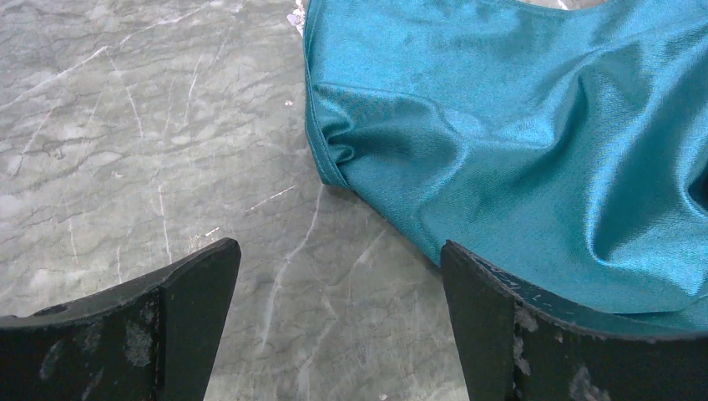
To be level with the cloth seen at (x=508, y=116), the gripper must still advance 0.09 meters.
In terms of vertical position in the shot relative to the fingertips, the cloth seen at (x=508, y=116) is further up.
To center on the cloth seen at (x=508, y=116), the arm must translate right.
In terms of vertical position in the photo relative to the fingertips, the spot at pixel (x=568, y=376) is further down.
